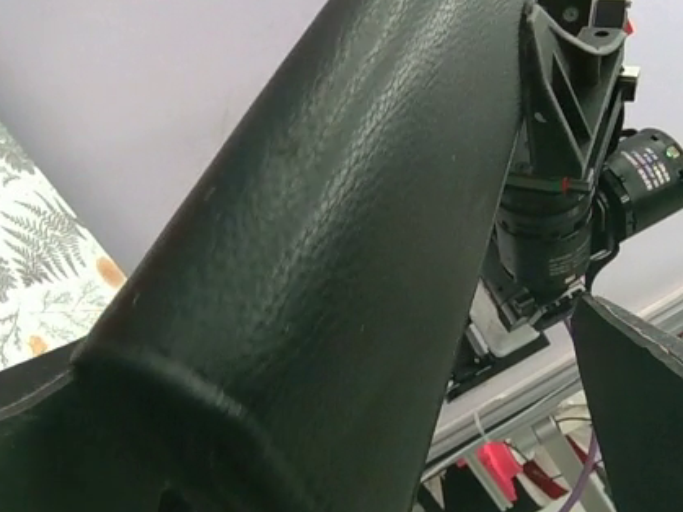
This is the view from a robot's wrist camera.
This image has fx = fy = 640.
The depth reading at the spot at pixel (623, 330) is 12 cm.
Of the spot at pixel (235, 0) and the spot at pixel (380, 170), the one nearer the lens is the spot at pixel (380, 170).
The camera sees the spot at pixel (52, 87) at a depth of 76 cm.
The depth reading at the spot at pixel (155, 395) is 8 cm.
